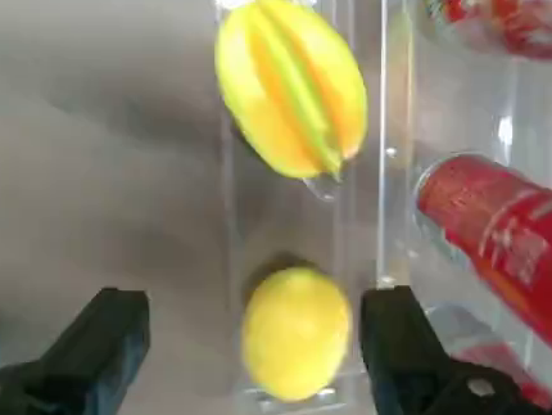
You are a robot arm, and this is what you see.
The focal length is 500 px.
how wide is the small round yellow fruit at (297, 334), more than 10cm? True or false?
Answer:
false
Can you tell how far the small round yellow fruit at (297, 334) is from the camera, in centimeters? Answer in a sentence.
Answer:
The camera sees the small round yellow fruit at (297, 334) at a depth of 28.6cm.
